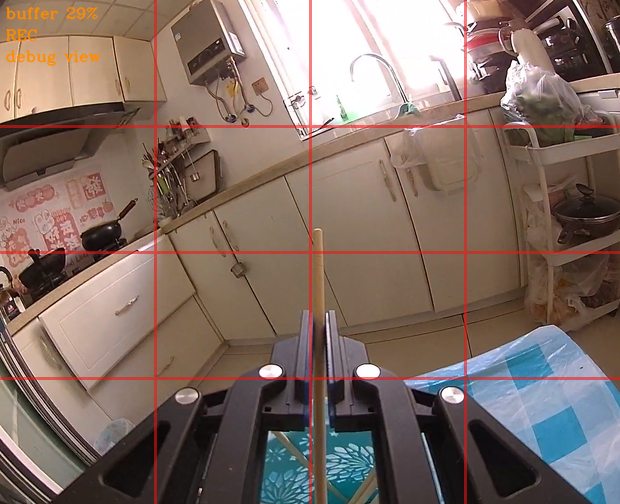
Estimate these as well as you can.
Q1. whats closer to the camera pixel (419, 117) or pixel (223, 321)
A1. pixel (419, 117)

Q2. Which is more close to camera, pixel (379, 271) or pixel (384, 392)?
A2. pixel (384, 392)

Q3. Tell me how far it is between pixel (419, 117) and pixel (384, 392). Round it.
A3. 84 centimetres

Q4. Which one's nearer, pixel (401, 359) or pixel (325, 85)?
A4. pixel (401, 359)

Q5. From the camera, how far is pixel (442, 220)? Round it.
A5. 80 centimetres

